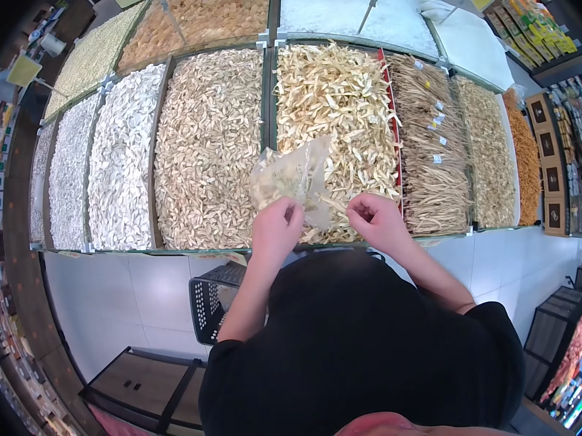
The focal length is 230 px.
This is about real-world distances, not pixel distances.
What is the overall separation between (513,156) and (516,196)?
8.14 inches

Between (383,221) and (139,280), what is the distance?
1.775 meters

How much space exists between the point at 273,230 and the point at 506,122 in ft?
4.049

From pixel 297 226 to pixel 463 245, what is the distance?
188.6cm

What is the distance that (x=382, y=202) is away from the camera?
1.127 ft

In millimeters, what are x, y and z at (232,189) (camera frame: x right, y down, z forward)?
(-166, -82, 623)

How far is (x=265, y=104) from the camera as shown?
698 millimetres

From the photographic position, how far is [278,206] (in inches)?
15.08

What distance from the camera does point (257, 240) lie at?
38.6 cm

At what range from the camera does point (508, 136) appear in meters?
0.650

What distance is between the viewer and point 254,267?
1.257 ft

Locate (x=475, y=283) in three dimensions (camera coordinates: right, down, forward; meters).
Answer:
(1.814, 0.633, 1.590)

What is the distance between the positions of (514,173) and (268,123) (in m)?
1.188

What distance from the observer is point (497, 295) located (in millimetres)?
1582

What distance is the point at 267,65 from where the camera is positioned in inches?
27.57

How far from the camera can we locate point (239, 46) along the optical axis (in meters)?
0.659

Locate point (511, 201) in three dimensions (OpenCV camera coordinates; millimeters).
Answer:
(1050, -95, 680)
